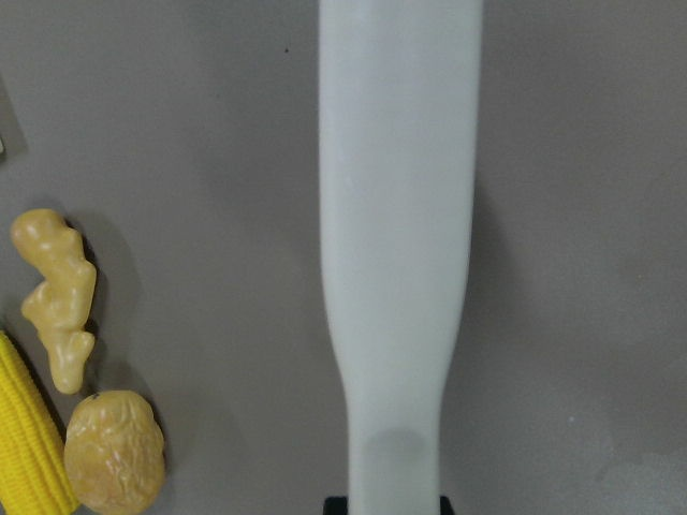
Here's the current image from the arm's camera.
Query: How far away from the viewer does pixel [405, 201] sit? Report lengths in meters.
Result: 0.110
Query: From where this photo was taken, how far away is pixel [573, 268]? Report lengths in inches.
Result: 11.5
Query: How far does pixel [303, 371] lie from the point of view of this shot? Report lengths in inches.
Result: 13.5
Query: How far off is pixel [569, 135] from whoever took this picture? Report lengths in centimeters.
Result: 28.1
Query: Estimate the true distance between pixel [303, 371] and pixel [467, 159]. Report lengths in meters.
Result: 0.256
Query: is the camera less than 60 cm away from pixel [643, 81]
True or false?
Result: true
